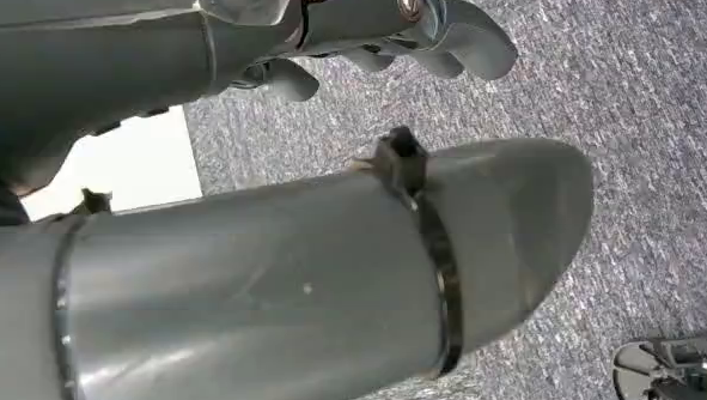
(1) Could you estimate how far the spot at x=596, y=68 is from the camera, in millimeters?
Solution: 600 millimeters.
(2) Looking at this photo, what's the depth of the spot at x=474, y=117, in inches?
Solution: 28.8 inches.
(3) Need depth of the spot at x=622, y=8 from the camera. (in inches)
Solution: 22.6 inches.
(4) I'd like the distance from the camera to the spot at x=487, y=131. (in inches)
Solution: 28.3 inches.
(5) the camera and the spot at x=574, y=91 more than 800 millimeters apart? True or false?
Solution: False.
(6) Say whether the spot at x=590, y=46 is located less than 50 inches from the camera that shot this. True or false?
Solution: True.
